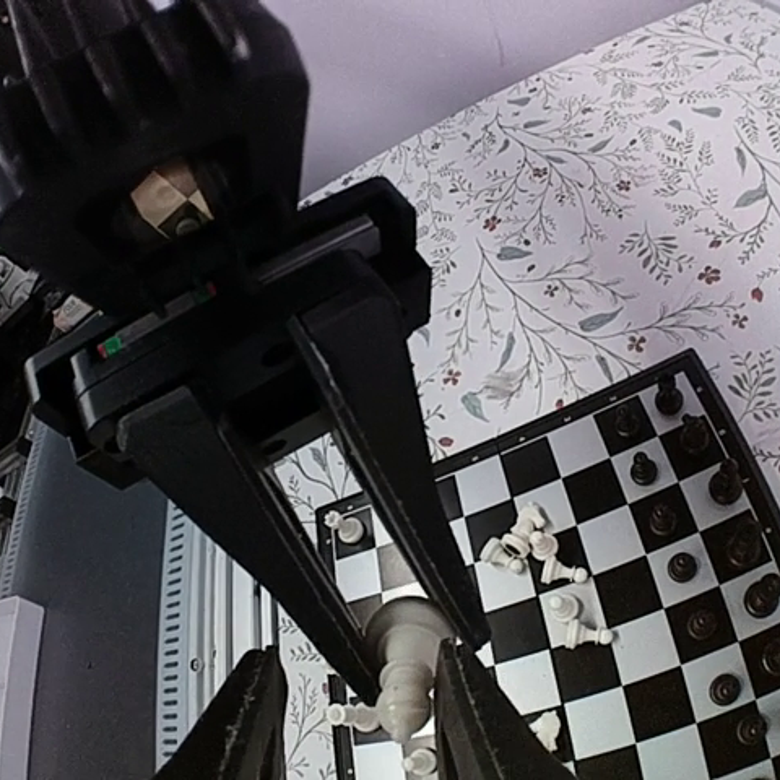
Before grasping the board near x=636, y=710, does the gripper need to go left? (Y/N)
N.
How much higher or lower than the tool line is the board near x=636, y=710, as seen by the wrist camera?
Down by 149 mm.
Figure out if the end effector must move up or down in its own image frame to point at the floral table cloth near x=655, y=199.
Up.
How far is the fingertip position from the white pawn near x=348, y=527?
About 273 mm.
Along the direction of approach, how far does the board near x=636, y=710 lie ahead of the tips?
About 64 mm.
which way to nudge the arm for the floral table cloth near x=655, y=199, left or right
Right.
How far away from the viewer does the floral table cloth near x=655, y=199 sit?
About 390 mm.
